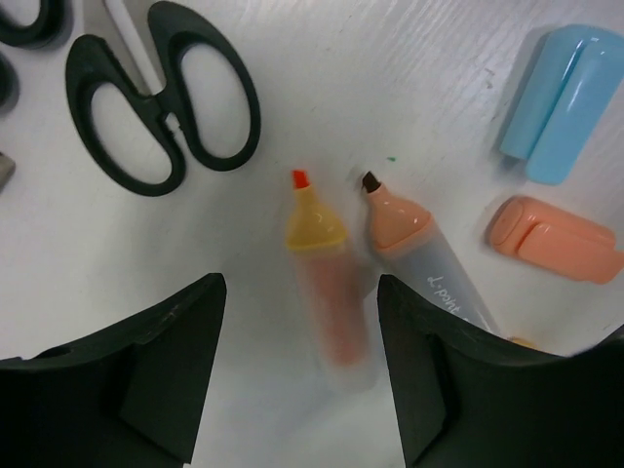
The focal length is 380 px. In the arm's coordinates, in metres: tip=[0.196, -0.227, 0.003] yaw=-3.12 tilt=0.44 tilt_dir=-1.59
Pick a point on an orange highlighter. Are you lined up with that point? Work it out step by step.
Orange highlighter: pixel (317, 236)
Spot straight below the gripper: (299, 278)
Gap right in the picture ≈ 0.006 m
Gap up in the picture ≈ 0.022 m
Picture right, in the arm's axes = (cos(yaw), sin(yaw)) = (cos(-3.12), sin(-3.12)) = (-1.000, -0.022)
Picture up, in the arm's axes = (-sin(yaw), cos(yaw)) = (0.022, -1.000)
Move = gap right · picture right + gap up · picture up = 0.006 · (-1.000, -0.022) + 0.022 · (0.022, -1.000) = (-0.006, -0.022) m
Goal = tip + move = (0.196, -0.227) + (-0.006, -0.022) = (0.190, -0.249) m
Length of the move = √((-0.006)² + (-0.022)²) = 0.023 m
Lined up (within 0.02 m)? 0.023 ≥ 0.02, so no
